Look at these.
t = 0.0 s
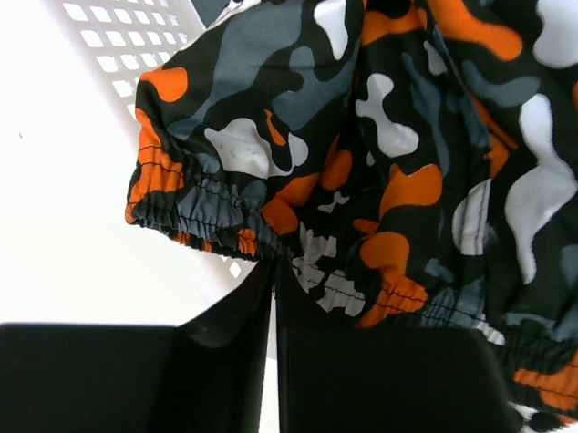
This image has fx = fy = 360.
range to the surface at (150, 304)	29 centimetres
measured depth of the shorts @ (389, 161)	14 centimetres
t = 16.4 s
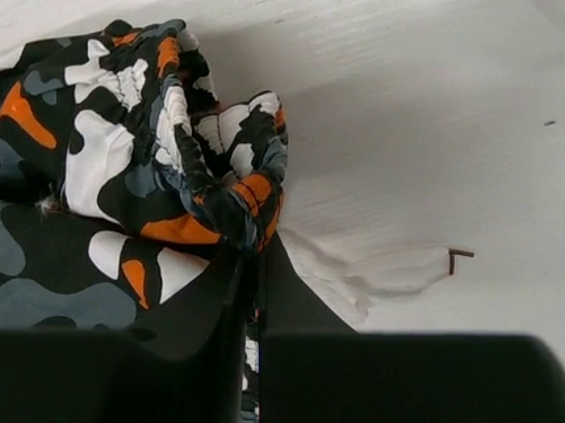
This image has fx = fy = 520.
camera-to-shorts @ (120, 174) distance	15 centimetres
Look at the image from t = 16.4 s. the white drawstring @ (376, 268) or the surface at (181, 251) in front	the surface at (181, 251)
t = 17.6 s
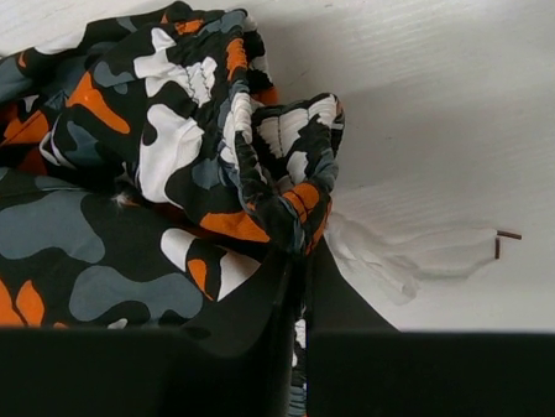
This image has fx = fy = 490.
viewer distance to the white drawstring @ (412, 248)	24 centimetres
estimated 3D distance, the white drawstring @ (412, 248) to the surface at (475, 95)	8 centimetres
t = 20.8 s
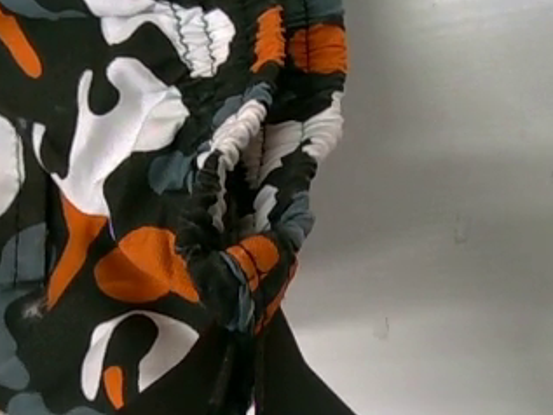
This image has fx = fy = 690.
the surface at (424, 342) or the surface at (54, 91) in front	the surface at (54, 91)
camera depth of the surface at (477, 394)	24 centimetres
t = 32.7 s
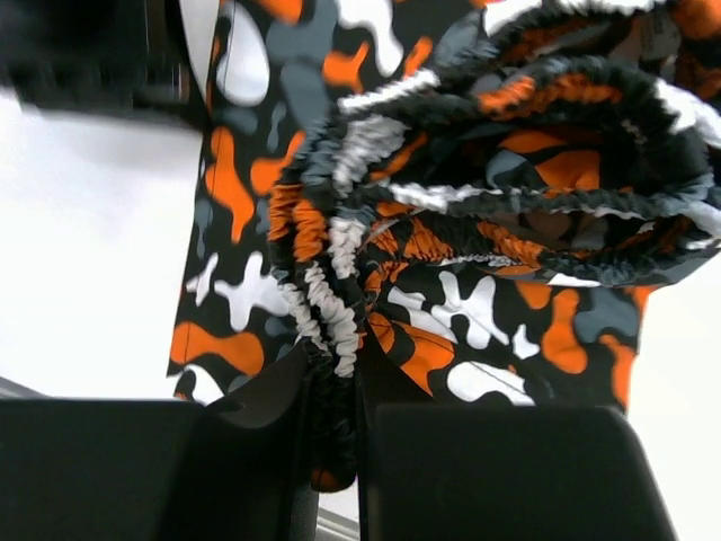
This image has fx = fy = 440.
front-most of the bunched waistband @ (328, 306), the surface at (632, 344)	the bunched waistband @ (328, 306)
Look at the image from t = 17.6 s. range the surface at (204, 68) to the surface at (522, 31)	13 centimetres
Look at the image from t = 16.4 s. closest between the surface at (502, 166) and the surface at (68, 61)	the surface at (68, 61)
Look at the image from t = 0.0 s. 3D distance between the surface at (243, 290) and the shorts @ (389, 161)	8 centimetres
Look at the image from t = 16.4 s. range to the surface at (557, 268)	24 centimetres
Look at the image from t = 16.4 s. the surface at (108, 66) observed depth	16 centimetres
